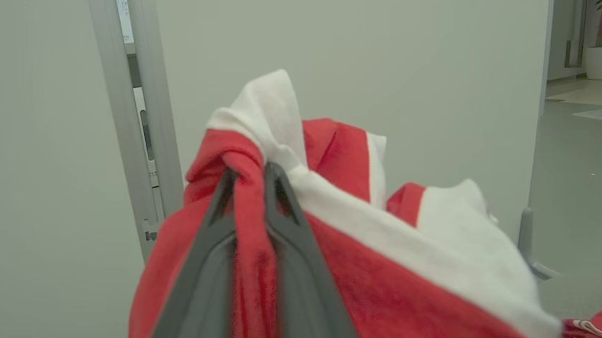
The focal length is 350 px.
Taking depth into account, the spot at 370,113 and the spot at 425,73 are 14.3 cm apart.
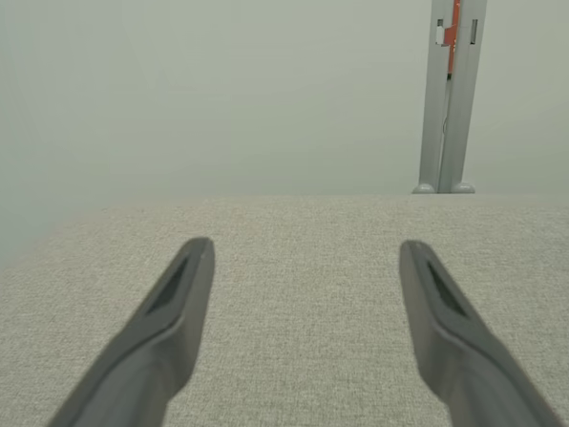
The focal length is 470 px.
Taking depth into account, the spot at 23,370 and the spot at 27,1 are 62.6 cm apart.
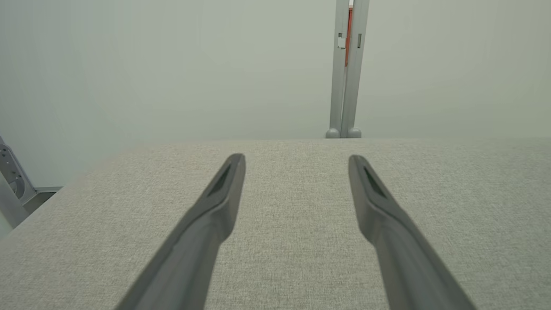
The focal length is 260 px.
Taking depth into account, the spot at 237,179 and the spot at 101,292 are 20.6 cm apart.
